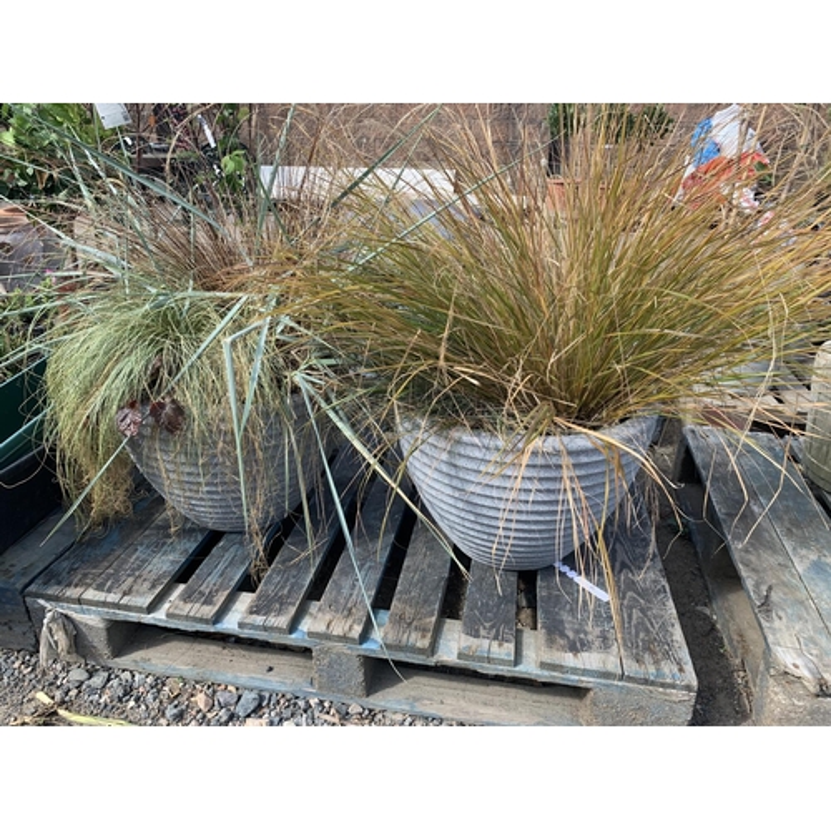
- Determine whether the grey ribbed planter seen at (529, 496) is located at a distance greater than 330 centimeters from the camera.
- no
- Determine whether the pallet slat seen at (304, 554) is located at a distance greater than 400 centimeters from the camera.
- no
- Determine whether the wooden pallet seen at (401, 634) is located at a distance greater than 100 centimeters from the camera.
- yes
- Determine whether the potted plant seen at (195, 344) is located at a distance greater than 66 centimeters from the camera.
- yes
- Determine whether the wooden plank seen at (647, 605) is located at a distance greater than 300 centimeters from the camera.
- no
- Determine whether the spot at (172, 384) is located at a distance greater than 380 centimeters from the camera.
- no
